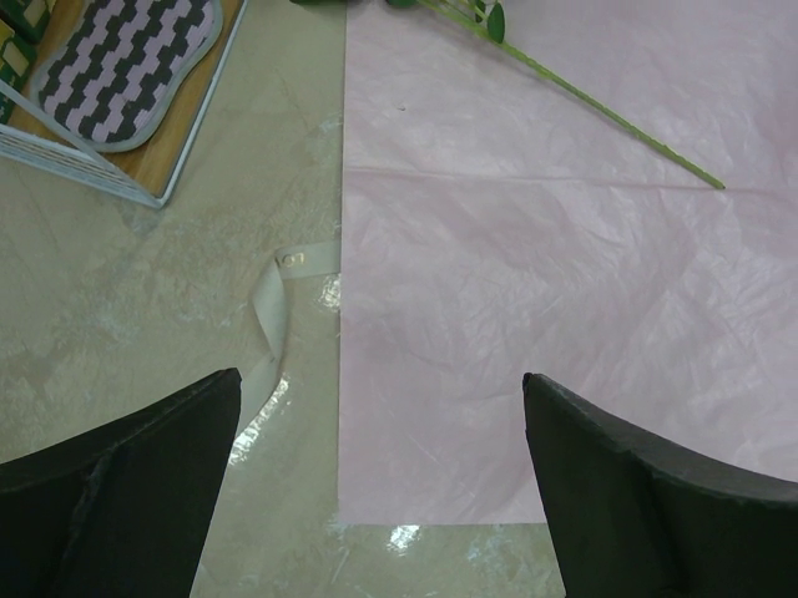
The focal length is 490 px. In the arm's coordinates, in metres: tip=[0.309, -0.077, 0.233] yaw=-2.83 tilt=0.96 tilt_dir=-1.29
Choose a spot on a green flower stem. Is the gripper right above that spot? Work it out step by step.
Green flower stem: at (627, 125)
Going straight down, the gripper lands at: (378, 370)
Error right in the image ~ 0.205 m
Error up in the image ~ 0.203 m
Image right, in the arm's axes = (cos(yaw), sin(yaw)) = (cos(-2.83), sin(-2.83)) = (-0.952, -0.307)
Image up, in the arm's axes = (-sin(yaw), cos(yaw)) = (0.307, -0.952)
Move = error right * image right + error up * image up = 0.205 * (-0.952, -0.307) + 0.203 * (0.307, -0.952) = (-0.133, -0.256) m
Target = tip + move = (0.309, -0.077) + (-0.133, -0.256) = (0.176, -0.333) m
Distance to move = sqrt((-0.133)**2 + (-0.256)**2) = 0.288 m
Lined up (within 0.02 m)? 0.288 >= 0.02, so no
